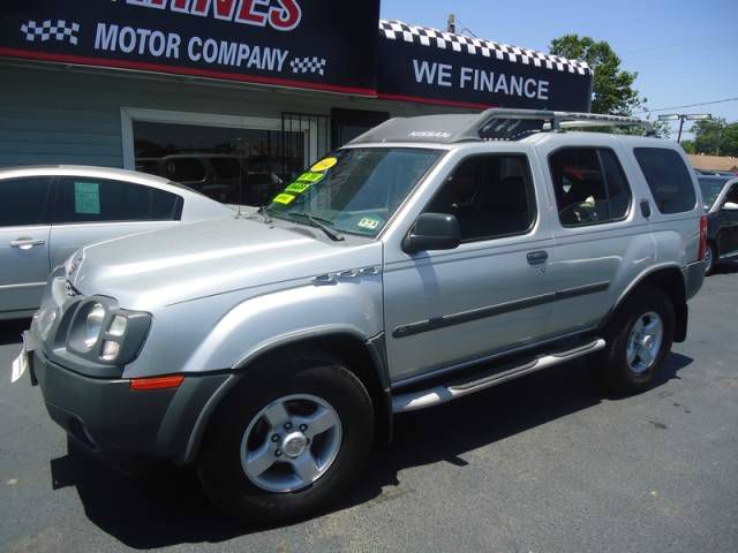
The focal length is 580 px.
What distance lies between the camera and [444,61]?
9750mm

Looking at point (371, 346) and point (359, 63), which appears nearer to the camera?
point (371, 346)

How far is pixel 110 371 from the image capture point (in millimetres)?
2338

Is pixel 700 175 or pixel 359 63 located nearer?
pixel 359 63

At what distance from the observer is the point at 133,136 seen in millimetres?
8500

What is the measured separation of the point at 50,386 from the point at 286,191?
201 centimetres

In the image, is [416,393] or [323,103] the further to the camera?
[323,103]

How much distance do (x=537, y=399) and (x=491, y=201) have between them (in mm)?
1703

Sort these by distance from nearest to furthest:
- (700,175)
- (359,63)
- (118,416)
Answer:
(118,416), (359,63), (700,175)

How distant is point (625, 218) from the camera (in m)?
4.17

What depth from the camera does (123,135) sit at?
834cm

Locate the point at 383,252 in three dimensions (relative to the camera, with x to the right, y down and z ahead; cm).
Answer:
(7, -12, 296)

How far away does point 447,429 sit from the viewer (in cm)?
388

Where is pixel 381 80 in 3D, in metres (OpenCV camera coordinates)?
(0.19, -3.12, 9.19)

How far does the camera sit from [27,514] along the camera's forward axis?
2.80m

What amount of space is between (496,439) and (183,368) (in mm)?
2189

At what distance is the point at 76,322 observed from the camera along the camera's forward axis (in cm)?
254

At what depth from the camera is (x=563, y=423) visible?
4.01 meters

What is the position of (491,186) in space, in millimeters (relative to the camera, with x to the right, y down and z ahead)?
(781, -576, 3676)

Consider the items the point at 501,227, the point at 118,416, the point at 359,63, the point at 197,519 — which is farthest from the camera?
the point at 359,63

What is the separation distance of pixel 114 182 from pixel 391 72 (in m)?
5.20

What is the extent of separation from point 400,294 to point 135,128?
7.00 m

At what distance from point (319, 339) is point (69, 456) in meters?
1.77
